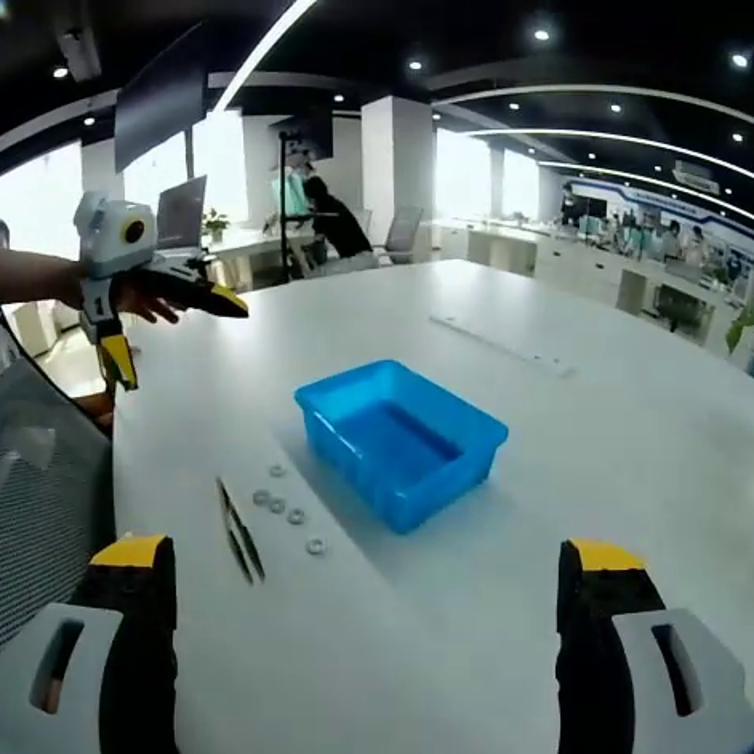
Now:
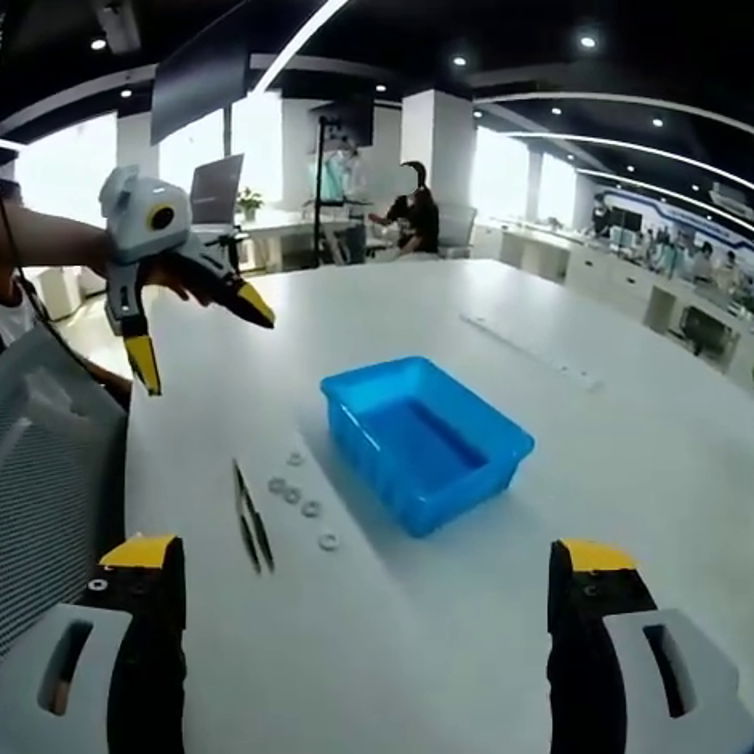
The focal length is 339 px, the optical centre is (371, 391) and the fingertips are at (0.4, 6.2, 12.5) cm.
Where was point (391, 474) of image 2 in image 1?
[370, 476]
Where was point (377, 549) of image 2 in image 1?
[362, 549]
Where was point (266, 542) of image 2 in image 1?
[254, 552]
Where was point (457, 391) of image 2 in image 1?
[430, 390]
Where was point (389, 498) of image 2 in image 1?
[370, 499]
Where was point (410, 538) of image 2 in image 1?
[394, 536]
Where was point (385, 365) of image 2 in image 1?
[357, 371]
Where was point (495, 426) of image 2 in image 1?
[470, 420]
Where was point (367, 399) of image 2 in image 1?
[342, 406]
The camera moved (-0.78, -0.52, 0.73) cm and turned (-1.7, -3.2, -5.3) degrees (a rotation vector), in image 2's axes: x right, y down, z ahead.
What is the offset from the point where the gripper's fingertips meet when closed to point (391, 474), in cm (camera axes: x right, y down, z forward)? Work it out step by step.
In image 1: (370, 476)
Lens distortion: too large to triangulate
Depth by eye: about 23.7 cm
Right of the camera = (x - centre x) * depth / focal length = (391 - 371) * 23.7 / 339 = 1.4 cm
Down from the camera = (y - centre y) * depth / focal length = (474 - 391) * 23.7 / 339 = 5.8 cm
Offset = (right, down, depth) - fingertips = (1.4, 5.8, 23.7) - (0.4, 6.2, 12.5) = (1.0, -0.4, 11.2) cm
Would closing now pinch that exact spot? no
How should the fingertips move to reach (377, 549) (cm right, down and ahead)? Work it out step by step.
In image 1: (362, 549)
Lens distortion: small
Without the rotation = (362, 549) rotated by (1.7, 3.2, 5.3) degrees = (367, 536)
Parallax in y = 536 - 549 = -13 px
Pixels from centre = 536 - 391 = 145 px
Depth = (focal length * move down - pixels from centre * move ahead) / parallax = (339 * (-0.52) - 145 * 0.73) / (-13) = (-176.28 - 105.85) / (-13) = -282.13 / (-13) = 21.7 cm
Right of the camera: about 0.4 cm
Down from the camera: about 11.0 cm
Offset = (right, down, depth) - fingertips = (0.4, 11.0, 21.7) - (0.4, 6.2, 12.5) = (0.0, 4.8, 9.2) cm
Would closing now pinch that exact spot? no
